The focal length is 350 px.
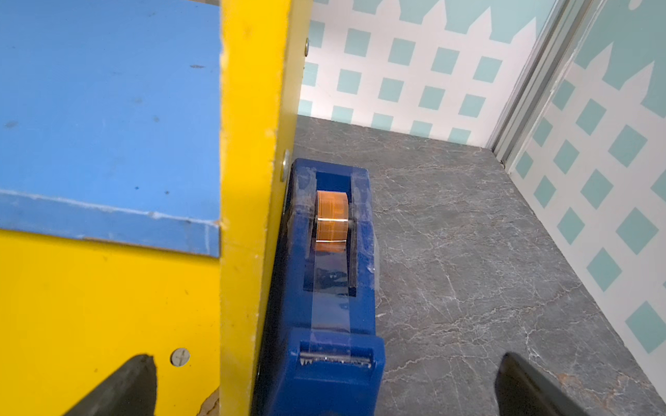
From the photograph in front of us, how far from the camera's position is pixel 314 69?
47.8 centimetres

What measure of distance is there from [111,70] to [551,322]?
0.34 meters

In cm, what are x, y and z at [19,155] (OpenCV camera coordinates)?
(-9.4, -1.5, 10.1)

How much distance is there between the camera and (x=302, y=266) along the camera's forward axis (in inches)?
7.88

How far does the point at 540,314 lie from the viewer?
0.974ft

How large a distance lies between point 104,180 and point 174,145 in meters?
0.03

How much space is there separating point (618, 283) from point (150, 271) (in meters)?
0.40

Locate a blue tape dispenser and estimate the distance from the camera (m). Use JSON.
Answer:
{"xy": [327, 314], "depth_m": 0.182}

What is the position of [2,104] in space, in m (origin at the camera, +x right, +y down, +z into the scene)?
(-0.114, -0.033, 0.115)

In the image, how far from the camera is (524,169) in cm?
48.9

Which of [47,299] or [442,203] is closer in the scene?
[47,299]

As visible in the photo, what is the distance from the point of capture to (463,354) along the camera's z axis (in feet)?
0.82

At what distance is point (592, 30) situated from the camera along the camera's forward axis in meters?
0.41

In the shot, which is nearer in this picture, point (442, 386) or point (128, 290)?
point (128, 290)

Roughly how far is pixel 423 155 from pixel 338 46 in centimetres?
18.0

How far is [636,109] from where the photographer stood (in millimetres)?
350

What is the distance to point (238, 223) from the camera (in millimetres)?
107

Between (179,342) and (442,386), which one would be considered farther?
(442,386)
